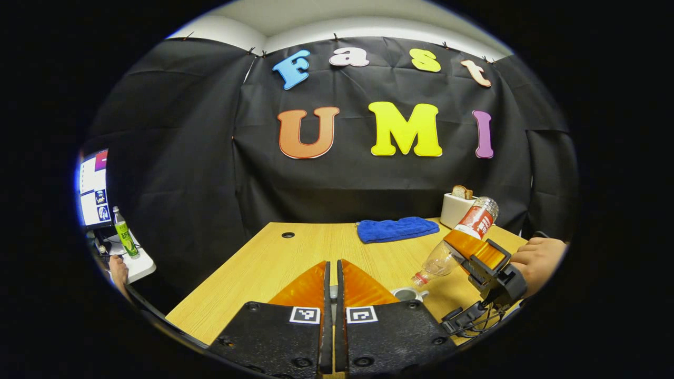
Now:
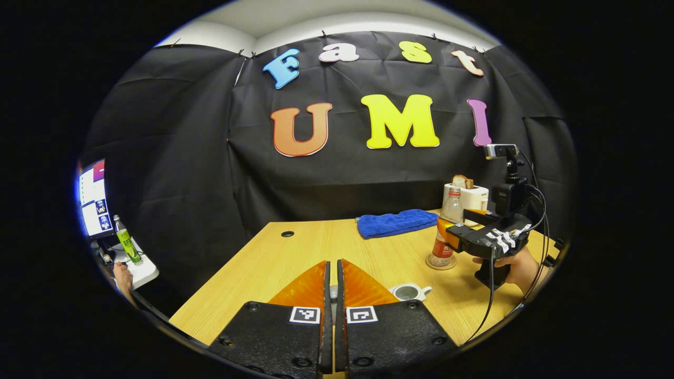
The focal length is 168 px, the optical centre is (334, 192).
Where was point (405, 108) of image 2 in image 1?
[411, 117]
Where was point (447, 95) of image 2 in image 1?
[453, 105]
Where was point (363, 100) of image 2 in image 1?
[370, 106]
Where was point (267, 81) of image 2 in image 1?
[276, 81]
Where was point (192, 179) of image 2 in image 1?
[195, 175]
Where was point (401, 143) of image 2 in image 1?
[405, 151]
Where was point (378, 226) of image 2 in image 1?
[378, 231]
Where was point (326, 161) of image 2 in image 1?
[330, 165]
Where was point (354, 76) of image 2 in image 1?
[363, 81]
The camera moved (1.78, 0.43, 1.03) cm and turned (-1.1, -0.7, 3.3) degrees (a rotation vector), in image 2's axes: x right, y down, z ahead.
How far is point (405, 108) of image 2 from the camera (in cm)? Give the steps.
Same point in image 1: (411, 117)
Lens distortion: too large to triangulate
Depth by eye ≈ 62.3 cm
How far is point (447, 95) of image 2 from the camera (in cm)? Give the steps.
Same point in image 1: (453, 105)
Lens distortion: too large to triangulate
Depth by eye ≈ 56.8 cm
